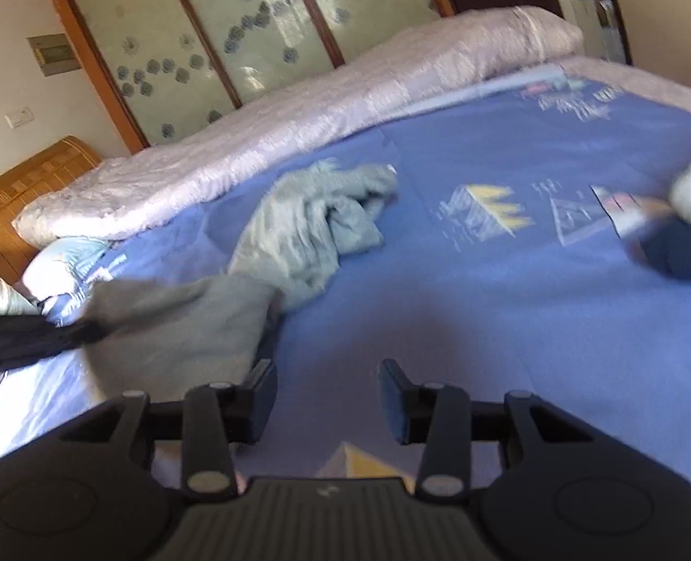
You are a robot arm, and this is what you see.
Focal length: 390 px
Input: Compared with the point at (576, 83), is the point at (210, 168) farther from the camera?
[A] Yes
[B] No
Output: [A] Yes
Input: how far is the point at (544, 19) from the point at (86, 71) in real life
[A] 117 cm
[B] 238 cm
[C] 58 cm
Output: [B] 238 cm
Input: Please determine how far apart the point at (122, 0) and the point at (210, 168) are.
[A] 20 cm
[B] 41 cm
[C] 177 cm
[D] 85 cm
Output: [C] 177 cm
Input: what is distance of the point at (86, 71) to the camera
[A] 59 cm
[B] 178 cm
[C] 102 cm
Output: [B] 178 cm
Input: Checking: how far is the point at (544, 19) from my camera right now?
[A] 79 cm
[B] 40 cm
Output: [A] 79 cm
